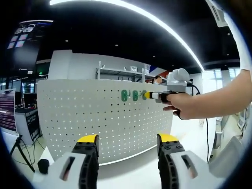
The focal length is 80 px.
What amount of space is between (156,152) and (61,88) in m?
0.532

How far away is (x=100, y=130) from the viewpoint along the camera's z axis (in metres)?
0.278

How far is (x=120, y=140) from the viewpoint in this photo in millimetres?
318

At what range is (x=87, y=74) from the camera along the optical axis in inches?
97.48

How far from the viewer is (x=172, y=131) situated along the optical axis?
600mm

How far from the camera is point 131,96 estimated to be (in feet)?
1.112

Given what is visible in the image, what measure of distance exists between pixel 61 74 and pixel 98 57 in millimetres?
1454

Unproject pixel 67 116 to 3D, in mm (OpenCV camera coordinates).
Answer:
(-201, 71, 222)

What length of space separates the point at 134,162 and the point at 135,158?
0.028 m

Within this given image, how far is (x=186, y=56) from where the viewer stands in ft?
9.097

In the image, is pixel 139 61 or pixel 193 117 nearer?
pixel 193 117

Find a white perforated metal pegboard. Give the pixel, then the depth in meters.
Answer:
[106, 118], 0.290 meters

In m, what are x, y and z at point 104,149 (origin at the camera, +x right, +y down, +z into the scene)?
(-0.094, 0.220, 0.282)

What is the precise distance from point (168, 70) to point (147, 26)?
3420 mm

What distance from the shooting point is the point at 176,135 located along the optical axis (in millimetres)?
524

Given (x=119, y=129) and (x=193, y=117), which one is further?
(x=119, y=129)

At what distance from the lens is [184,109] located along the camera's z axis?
0.192 m

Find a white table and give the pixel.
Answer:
(130, 173)
